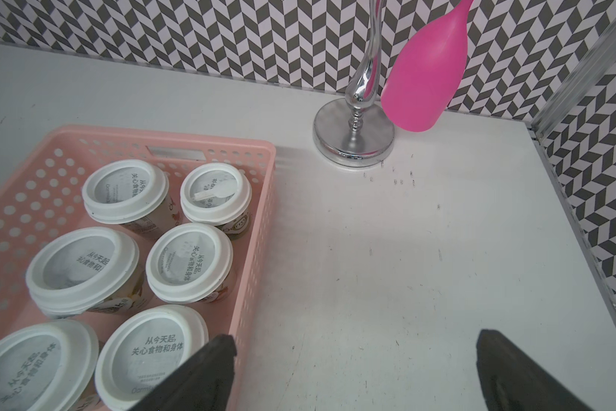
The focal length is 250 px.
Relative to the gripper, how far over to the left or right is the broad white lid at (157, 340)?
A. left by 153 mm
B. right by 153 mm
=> A. left by 153 mm
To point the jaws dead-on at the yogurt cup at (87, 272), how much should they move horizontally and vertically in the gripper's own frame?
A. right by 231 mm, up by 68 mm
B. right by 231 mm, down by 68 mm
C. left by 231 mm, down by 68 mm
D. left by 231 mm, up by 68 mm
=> C. left by 231 mm, down by 68 mm
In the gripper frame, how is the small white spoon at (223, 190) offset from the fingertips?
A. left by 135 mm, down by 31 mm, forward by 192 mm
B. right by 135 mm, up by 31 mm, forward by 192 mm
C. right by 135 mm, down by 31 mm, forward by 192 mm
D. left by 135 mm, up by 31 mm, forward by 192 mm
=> A. left by 135 mm, down by 31 mm, forward by 192 mm
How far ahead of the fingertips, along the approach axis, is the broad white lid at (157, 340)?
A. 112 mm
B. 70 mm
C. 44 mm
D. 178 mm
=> B. 70 mm
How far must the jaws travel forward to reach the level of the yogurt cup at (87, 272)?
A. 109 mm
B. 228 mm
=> A. 109 mm
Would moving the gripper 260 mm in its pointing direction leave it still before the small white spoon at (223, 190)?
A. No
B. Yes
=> A. No
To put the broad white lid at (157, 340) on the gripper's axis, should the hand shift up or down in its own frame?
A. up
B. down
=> B. down
